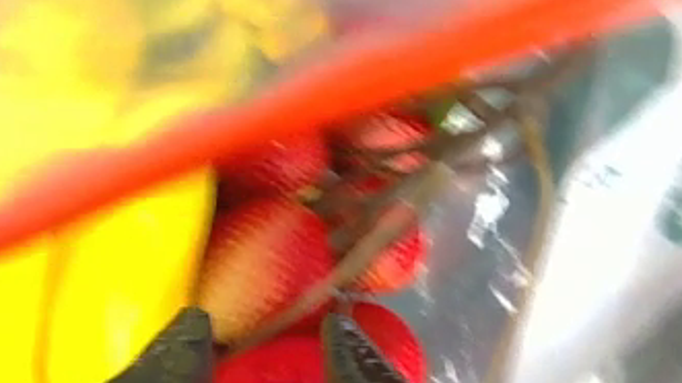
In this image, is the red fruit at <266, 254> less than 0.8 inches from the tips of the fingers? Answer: no
